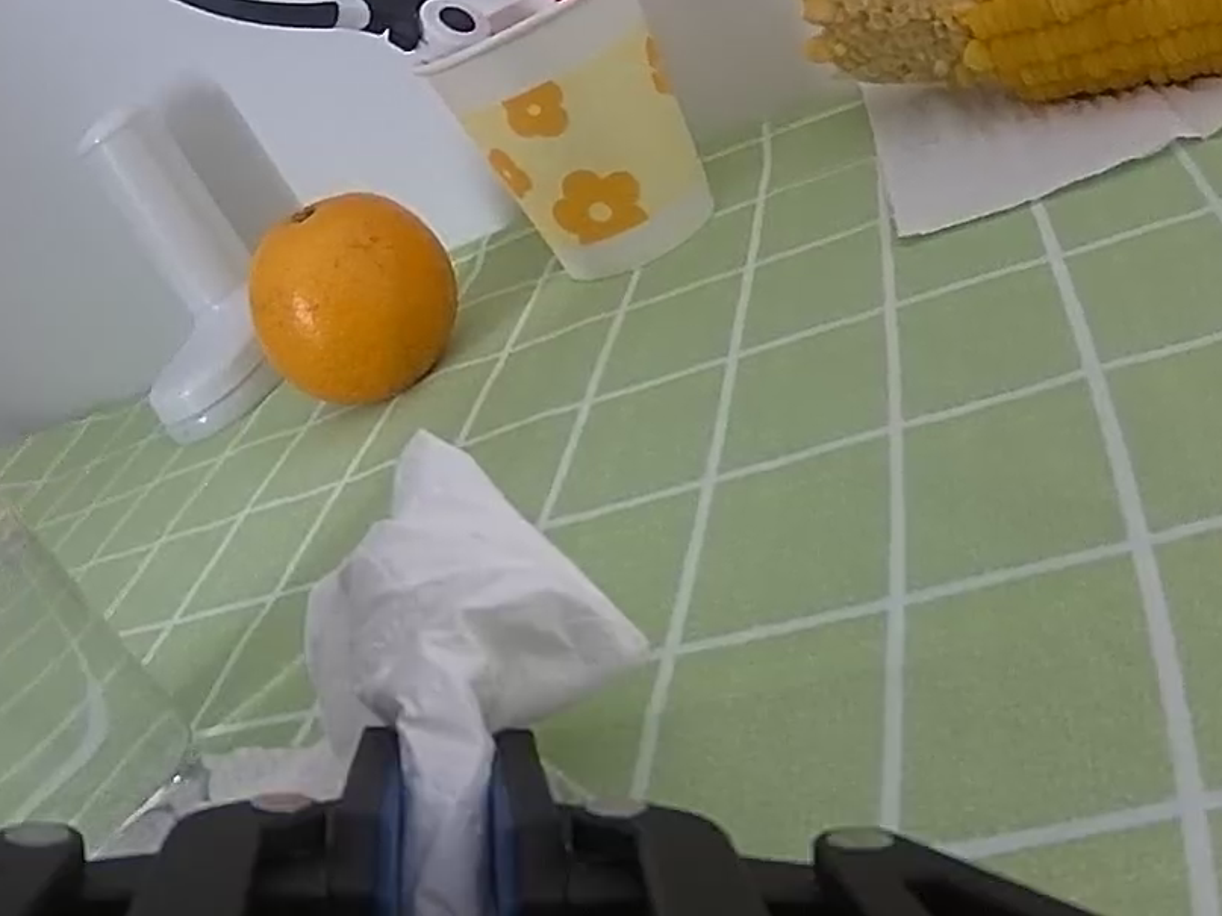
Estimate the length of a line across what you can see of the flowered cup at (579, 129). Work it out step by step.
True size: about 5.5 cm
Opposite edges: (495, 175), (668, 83)
Size in pixels = sqrt((668 - 495)^2 + (175 - 83)^2) = 196 px
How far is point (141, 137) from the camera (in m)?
0.39
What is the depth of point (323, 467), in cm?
31.7
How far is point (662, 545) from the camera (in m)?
0.20
